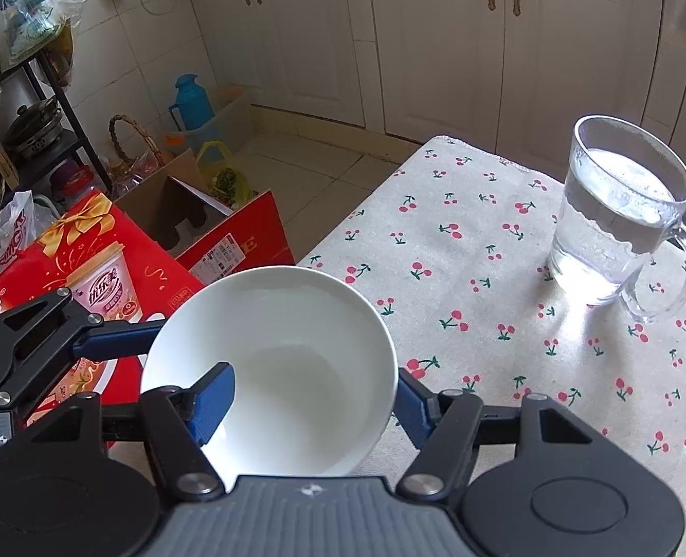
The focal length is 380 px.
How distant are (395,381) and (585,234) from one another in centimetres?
14.6

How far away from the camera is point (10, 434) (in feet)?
0.301

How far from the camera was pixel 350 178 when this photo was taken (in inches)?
49.20

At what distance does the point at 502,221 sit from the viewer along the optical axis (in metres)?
0.263

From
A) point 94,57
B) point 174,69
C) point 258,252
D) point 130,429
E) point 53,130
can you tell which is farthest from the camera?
point 174,69

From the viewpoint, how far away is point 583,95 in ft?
2.301

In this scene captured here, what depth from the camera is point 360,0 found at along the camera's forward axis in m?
0.866

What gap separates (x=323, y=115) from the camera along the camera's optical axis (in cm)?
131.3

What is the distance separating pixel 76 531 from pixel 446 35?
1069mm

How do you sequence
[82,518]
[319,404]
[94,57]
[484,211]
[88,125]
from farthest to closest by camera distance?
[88,125] → [94,57] → [484,211] → [319,404] → [82,518]

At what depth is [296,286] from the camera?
0.167 m

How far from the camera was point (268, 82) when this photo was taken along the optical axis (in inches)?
52.50

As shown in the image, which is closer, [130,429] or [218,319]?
[130,429]

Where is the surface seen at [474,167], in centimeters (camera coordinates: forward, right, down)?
(30.8, 11.5, -9.6)

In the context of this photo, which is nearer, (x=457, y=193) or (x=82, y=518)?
(x=82, y=518)

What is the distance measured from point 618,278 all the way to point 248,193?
3.547 ft

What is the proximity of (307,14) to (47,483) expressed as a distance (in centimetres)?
128.7

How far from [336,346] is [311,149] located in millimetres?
1327

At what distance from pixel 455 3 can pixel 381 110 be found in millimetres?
459

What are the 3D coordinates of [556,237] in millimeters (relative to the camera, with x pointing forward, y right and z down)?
(220, 139, -27)

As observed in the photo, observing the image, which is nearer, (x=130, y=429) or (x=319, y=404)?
(x=130, y=429)

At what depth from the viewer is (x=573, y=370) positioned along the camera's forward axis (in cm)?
18.9

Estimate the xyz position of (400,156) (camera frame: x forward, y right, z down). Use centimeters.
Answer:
(122.8, 19.7, -40.7)
